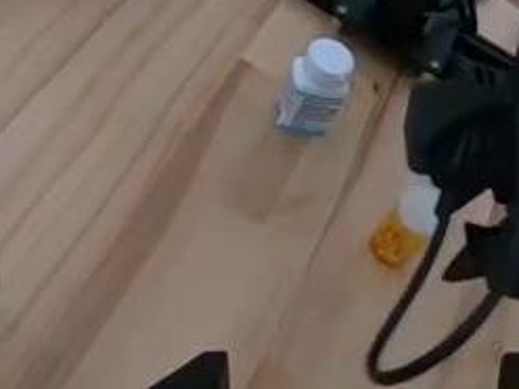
Does the width of the white bottle at column 314, row 90 exceed 3 centimeters? Yes or no?
yes
Where along the depth axis is the white bottle at column 314, row 90, counting from the camera? Answer in centimetres. Round it. Tell me briefly.
The white bottle at column 314, row 90 sits about 56 centimeters away.
Report the longest visible dimension of the white bottle at column 314, row 90. Answer in centimetres. Round it. Tell me briefly.
It measures roughly 9 centimeters.
